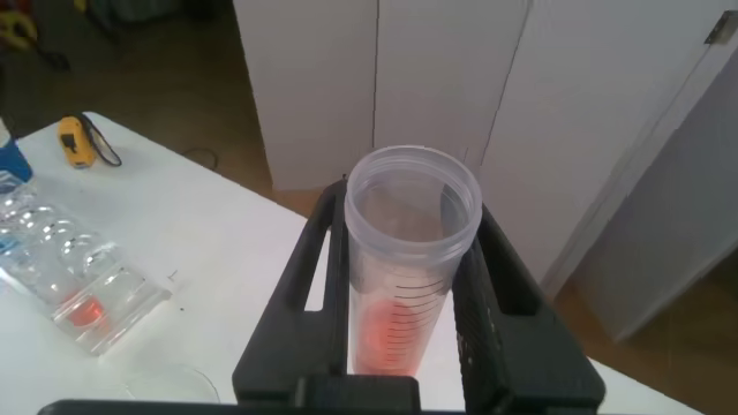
How far away from the viewer does the point at (x=107, y=383) sit? 34 cm
Find the difference in distance from the camera, the point at (x=456, y=100) versus the point at (x=170, y=277). 66 cm
What's the range from the camera to the point at (x=247, y=38)? 109 cm
Given the point at (x=394, y=89) and the point at (x=499, y=77), return the one farther from the camera. the point at (x=394, y=89)
Can you tell how far the point at (x=35, y=242) is from the camera? 37 cm
In the actual world, the point at (x=456, y=100) is how far from the point at (x=35, y=242)? 98 cm
